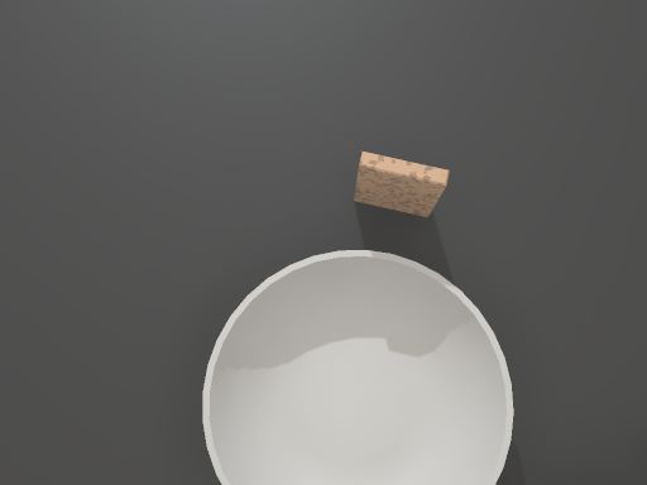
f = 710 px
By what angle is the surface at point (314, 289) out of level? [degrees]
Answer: 44°
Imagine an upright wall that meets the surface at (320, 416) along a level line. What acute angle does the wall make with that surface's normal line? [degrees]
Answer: 0°
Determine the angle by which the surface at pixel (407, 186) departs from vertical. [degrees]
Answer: 0°
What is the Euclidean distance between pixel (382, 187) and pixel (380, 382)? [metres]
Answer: 0.09 m
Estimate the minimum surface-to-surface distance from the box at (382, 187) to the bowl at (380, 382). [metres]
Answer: 0.03 m
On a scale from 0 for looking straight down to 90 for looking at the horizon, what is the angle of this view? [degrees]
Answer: 12°
